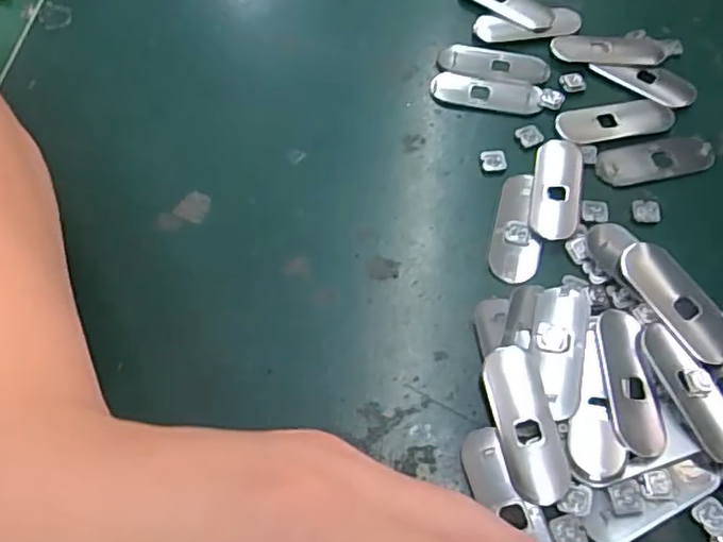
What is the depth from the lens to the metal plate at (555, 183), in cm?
25.7
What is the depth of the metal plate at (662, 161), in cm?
26.6
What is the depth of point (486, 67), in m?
0.288
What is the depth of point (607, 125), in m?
0.270
